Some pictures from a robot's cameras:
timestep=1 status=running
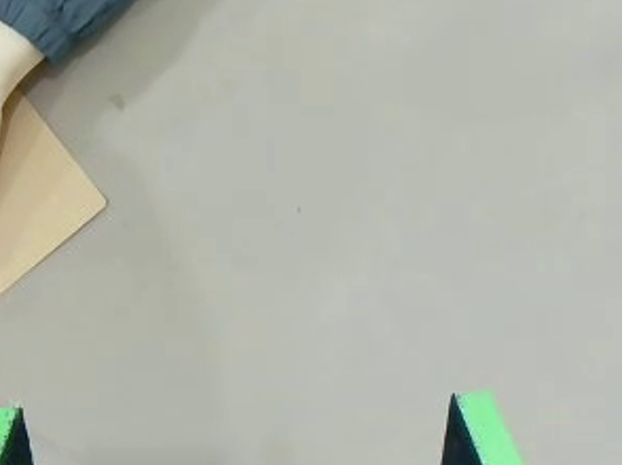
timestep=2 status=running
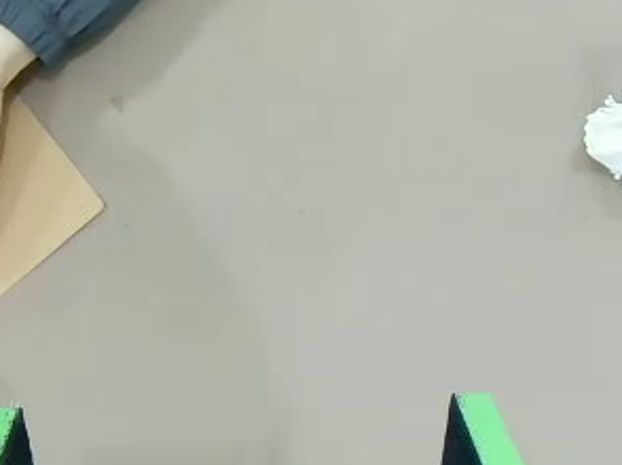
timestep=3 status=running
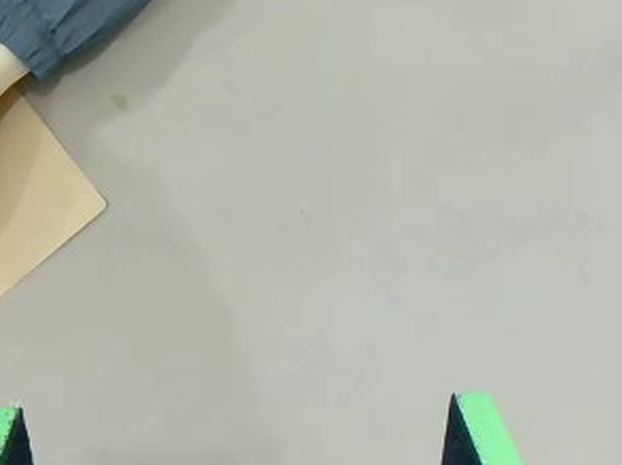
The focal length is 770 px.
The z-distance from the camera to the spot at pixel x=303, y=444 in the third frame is 44.6 cm.
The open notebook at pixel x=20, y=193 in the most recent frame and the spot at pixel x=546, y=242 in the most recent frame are 33.9 cm apart.
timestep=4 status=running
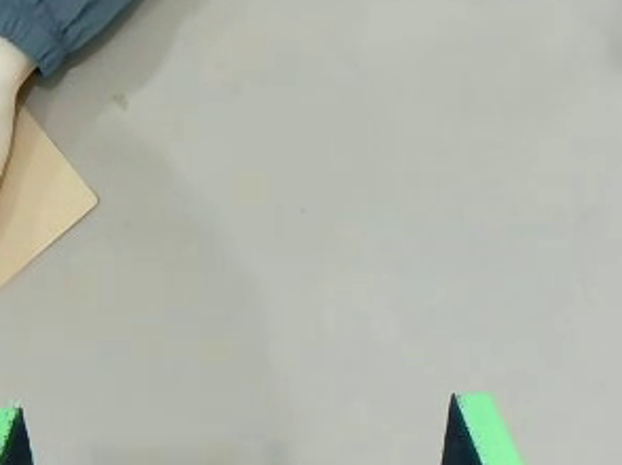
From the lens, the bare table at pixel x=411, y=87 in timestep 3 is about 48.8 cm away.
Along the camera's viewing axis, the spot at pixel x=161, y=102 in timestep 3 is 48.7 cm out.
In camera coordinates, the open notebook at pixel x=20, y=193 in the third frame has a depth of 47.4 cm.
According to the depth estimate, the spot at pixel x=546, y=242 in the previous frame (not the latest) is 46.9 cm from the camera.
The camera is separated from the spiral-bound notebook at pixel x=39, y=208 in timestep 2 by 47.1 cm.
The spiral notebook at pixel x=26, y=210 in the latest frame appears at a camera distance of 47.2 cm.
